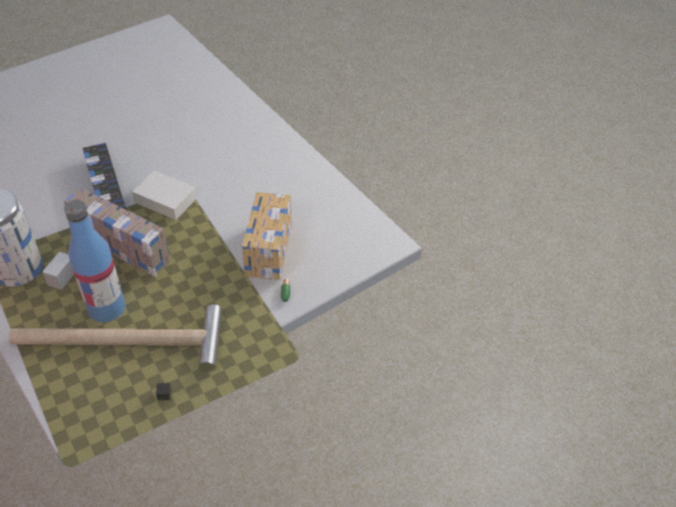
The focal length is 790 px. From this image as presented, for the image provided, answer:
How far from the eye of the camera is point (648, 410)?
2.222 metres

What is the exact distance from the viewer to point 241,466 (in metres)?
2.080

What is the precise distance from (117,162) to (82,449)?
617mm

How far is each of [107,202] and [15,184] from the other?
26.5 centimetres

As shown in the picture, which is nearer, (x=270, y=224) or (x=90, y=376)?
(x=90, y=376)

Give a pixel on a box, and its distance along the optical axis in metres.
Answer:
(102, 173), 1.454 metres

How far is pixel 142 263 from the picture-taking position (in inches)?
52.43

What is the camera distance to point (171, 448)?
6.925ft

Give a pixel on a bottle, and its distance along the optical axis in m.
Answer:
(93, 266), 1.176 m

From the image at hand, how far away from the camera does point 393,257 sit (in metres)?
1.382

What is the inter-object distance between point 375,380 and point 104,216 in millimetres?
1157

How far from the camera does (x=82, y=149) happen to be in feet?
4.916

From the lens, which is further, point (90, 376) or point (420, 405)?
point (420, 405)

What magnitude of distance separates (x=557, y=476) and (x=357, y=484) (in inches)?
20.79

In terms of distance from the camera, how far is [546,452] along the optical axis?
212.7 cm

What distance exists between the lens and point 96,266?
117.9cm

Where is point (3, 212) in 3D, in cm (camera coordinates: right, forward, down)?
(-51.7, 122.0, -6.3)

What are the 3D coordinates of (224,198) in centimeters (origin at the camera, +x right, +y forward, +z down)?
(-21.2, 147.2, -10.4)
